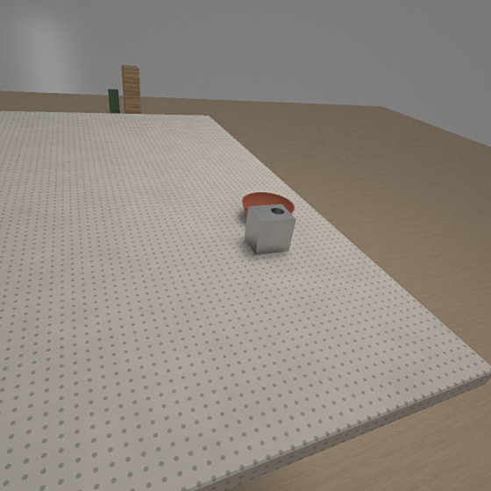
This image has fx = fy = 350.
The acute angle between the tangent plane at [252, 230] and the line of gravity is 0°.
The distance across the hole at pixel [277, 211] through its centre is 0.023 metres.
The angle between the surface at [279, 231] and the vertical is 0°.
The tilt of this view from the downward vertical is 57°.
